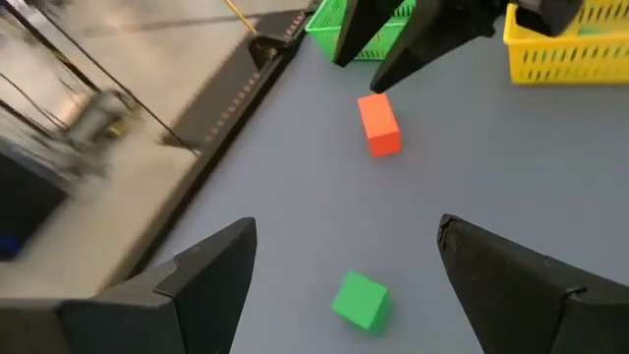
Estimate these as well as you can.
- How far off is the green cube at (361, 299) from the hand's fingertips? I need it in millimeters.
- around 120 mm
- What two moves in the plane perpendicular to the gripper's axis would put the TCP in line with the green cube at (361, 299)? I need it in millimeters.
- 19 mm right, then 91 mm down
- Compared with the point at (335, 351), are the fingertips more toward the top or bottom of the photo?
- top
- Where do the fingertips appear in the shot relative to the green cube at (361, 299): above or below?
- above
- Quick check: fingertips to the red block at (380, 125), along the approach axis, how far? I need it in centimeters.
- around 20.9 cm
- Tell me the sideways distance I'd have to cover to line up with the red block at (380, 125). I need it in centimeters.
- 5.0 cm right
